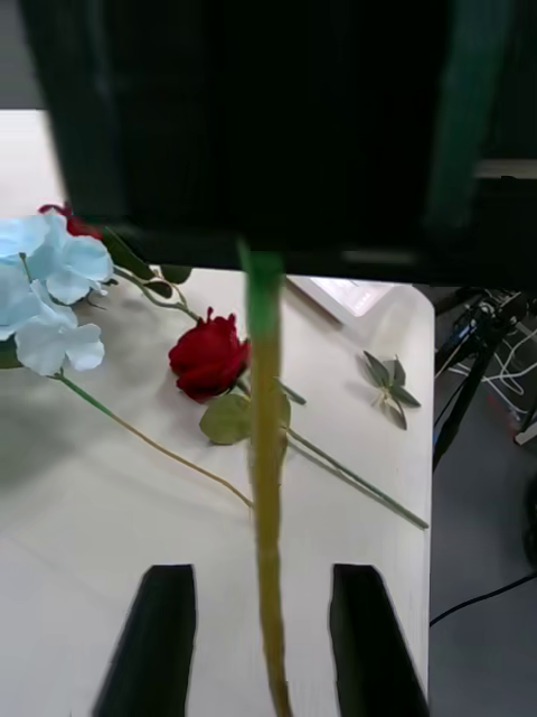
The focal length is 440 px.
Question: Say whether the spot at pixel <403, 370> is located less than 200 centimetres from the camera that shot this.
Answer: yes

Question: The spot at pixel <19, 643> and the spot at pixel <134, 486>: which of them is farther from the lens?
Answer: the spot at pixel <134, 486>

Question: Is the spot at pixel <288, 501> more in the foreground than the spot at pixel <473, 487>?
Answer: yes

Question: How much farther away does the spot at pixel <515, 539> sit than the spot at pixel <367, 404>?
Answer: 135.2 centimetres

Question: What's the straight distance from the spot at pixel <19, 643> over to the spot at pixel <288, 501>?
Answer: 21.4 centimetres

Question: How distant is the spot at pixel <367, 404> from the spot at pixel <403, 370>?
Answer: 15.3 centimetres

Question: The spot at pixel <515, 539> from the spot at pixel <473, 487>, distance?
Answer: 26.0 centimetres

